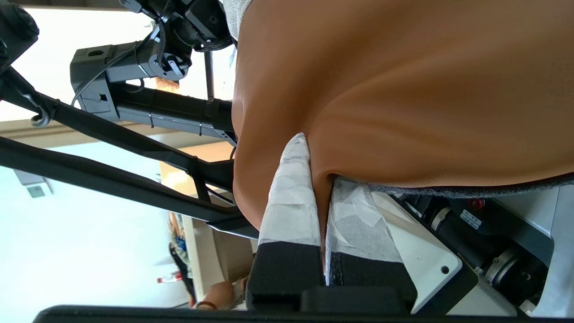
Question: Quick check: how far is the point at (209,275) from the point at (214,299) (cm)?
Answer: 34.4 cm

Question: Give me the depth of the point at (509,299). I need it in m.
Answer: 0.469 m

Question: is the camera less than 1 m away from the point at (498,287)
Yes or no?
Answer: yes

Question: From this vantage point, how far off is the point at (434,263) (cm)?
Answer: 50.2 cm

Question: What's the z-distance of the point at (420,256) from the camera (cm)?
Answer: 52.2 cm

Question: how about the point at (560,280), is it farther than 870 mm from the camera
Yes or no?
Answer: no

